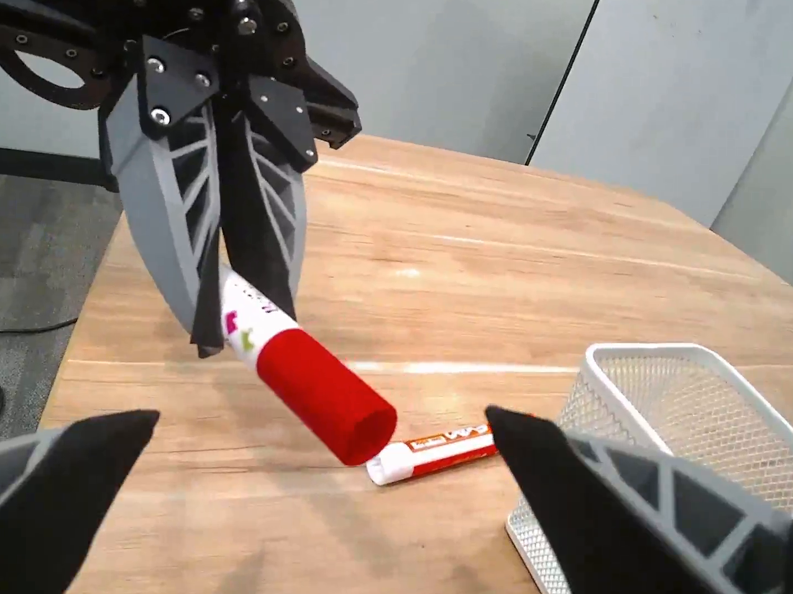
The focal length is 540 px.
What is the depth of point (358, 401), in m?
0.115
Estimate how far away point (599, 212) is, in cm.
79.2
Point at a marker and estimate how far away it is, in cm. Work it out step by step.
Position in the image: (320, 390)
Edges: (270, 388), (317, 342)
Span in pixels = √((317 - 270)² + (388 - 342)²) = 66 px
True span ≈ 1.6 cm
Distance from the camera = focal length × true span / span in pixels = 540 × 1.6 / 66 = 13.1 cm
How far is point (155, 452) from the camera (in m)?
0.254
